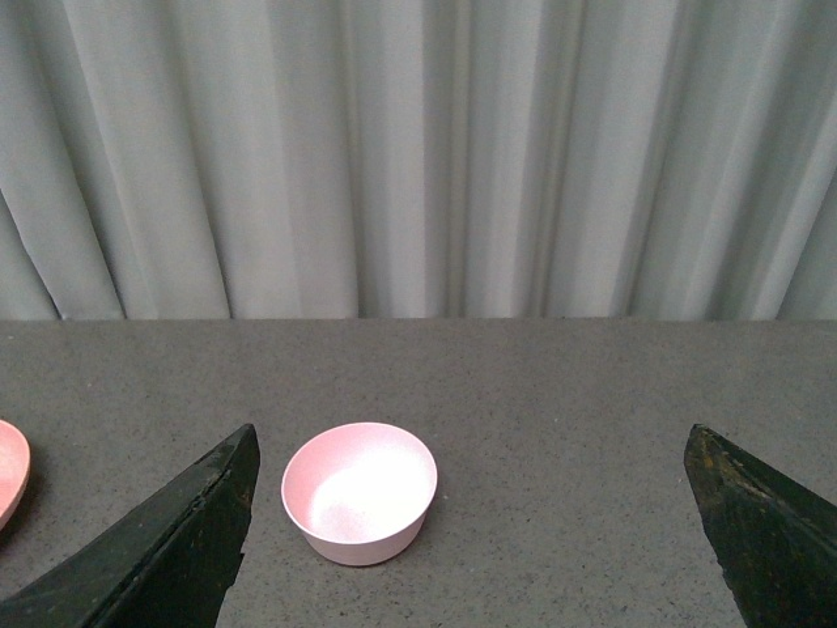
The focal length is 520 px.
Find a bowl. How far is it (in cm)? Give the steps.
Location: (361, 491)
Endpoints: (308, 543), (415, 436)
Size in the image = √((415 - 308)² + (543 - 436)²) = 151 px
True size ≈ 12.6 cm
Distance from the camera = focal length × true size / size in the image = 520 × 12.6 / 151 = 43.4 cm
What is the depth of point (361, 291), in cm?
72.5
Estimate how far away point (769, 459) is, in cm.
49.5
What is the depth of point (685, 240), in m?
0.687
